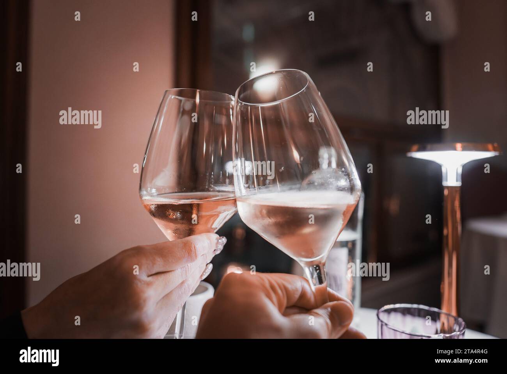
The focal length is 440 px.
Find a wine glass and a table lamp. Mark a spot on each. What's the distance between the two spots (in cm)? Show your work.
Wine glass: at (190, 167), depth ≈ 42.3 cm
Table lamp: at (452, 205), depth ≈ 51.2 cm
Difference in the image plane ≈ 29.8 cm
Depth difference = 51.2 - 42.3 = 8.9 cm
Distance = √(difference in the image plane² + depth difference²) = √(29.8² + 8.9²) = 31.1 cm
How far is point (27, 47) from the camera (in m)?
0.515
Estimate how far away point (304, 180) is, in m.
0.341
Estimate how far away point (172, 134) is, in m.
0.424
